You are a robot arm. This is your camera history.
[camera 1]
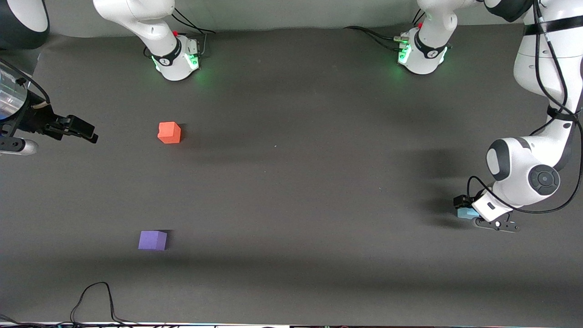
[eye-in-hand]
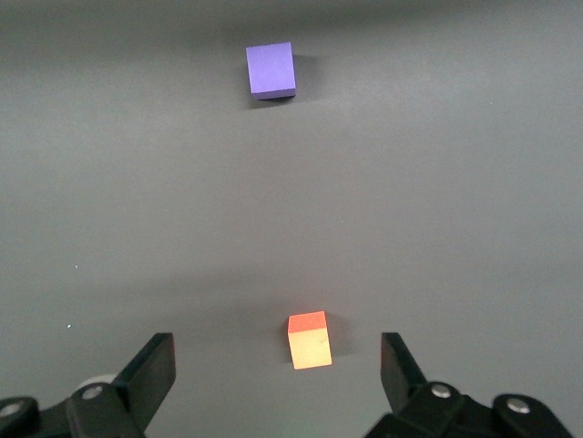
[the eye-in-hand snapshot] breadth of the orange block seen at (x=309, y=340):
61 mm
